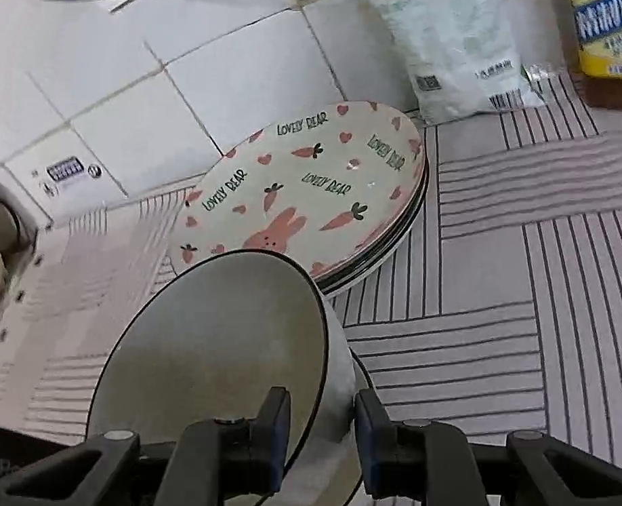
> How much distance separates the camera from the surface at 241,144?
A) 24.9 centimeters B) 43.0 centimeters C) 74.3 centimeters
B)
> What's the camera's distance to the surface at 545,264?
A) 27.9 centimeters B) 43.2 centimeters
A)
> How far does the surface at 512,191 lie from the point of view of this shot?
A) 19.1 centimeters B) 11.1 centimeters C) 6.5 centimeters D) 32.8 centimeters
D)
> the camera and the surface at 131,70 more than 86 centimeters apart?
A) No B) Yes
A)
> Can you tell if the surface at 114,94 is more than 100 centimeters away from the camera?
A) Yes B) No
B)
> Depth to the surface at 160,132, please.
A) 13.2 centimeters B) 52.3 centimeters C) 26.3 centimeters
B)
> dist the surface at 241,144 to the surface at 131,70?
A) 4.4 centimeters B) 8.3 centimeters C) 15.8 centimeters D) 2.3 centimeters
C)
